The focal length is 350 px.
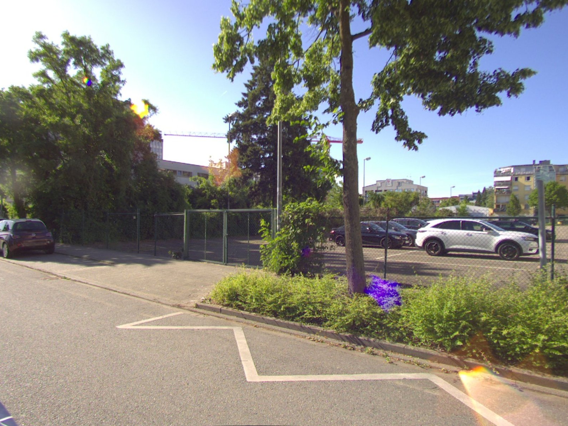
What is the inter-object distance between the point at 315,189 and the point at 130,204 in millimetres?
24327

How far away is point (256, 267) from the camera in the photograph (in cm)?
1164

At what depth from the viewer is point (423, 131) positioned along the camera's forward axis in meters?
5.63

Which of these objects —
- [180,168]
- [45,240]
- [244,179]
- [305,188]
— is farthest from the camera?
[180,168]

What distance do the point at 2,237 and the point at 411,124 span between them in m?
15.5

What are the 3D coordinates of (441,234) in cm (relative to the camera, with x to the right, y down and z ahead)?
(679, 93, 1593)

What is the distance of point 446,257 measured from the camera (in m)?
15.8

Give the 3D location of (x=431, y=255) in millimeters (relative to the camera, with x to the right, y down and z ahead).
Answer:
(6506, 1848, 16292)

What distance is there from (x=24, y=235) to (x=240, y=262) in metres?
8.57

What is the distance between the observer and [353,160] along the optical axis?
17.3 ft

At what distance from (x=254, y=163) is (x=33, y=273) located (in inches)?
1057

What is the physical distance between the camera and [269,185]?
36418 millimetres

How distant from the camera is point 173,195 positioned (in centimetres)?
2475

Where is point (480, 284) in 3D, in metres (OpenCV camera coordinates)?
(4.64, 1.64, 8.77)

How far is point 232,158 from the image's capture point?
3904cm

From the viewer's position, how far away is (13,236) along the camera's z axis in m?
12.9

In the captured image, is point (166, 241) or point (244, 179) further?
point (244, 179)

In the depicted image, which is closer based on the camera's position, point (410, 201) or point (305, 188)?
point (305, 188)

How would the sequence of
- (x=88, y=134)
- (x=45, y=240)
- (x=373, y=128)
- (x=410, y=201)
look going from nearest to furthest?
(x=373, y=128) → (x=45, y=240) → (x=88, y=134) → (x=410, y=201)

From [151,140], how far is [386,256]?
19742mm

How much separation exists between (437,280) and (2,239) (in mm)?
15649

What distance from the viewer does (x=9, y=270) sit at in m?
10.5

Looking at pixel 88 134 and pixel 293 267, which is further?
pixel 88 134
